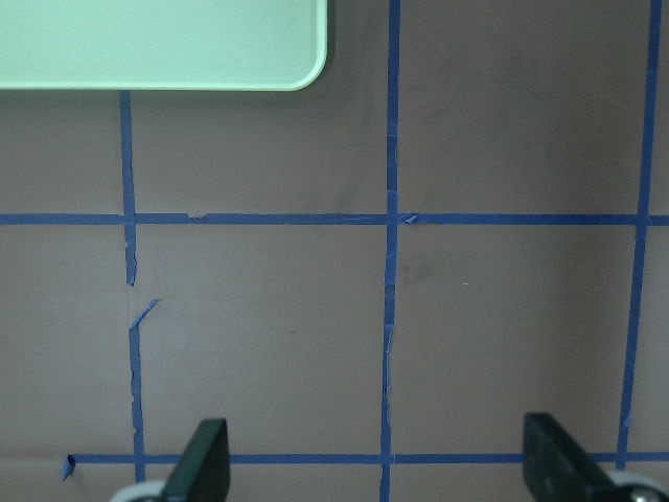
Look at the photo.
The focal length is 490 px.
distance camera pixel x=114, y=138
434 millimeters.
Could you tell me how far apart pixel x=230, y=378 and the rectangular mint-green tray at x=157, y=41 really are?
312 millimeters.
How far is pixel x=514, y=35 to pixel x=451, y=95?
76 millimeters.
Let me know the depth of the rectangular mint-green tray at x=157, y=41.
423 millimeters.
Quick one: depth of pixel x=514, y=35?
428 millimeters.
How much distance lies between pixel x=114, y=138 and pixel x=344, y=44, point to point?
221 millimeters.
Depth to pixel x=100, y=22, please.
420 millimeters.
